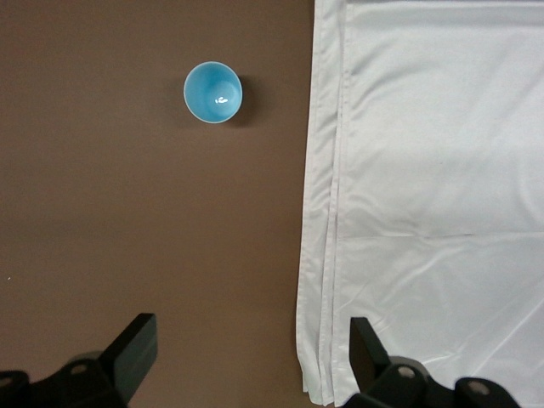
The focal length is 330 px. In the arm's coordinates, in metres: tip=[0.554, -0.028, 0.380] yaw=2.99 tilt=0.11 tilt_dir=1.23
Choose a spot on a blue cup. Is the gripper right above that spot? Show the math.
Blue cup: pixel (212, 88)
Going straight down, the gripper lands at: (273, 201)
Error right in the image ≈ -0.088 m
Error up in the image ≈ 0.176 m
Image right, in the arm's axes = (cos(yaw), sin(yaw)) = (cos(2.99), sin(2.99)) = (-0.989, 0.151)
Image up, in the arm's axes = (-sin(yaw), cos(yaw)) = (-0.151, -0.989)
Move = error right * image right + error up * image up = -0.088 * (-0.989, 0.151) + 0.176 * (-0.151, -0.989) = (0.060, -0.187) m
New position = tip + move = (0.554, -0.028) + (0.060, -0.187) = (0.614, -0.215) m
Length of the move = sqrt(0.060^2 + (-0.187)^2) = 0.196 m
Lined up (within 0.02 m)? 0.196 >= 0.02, so no
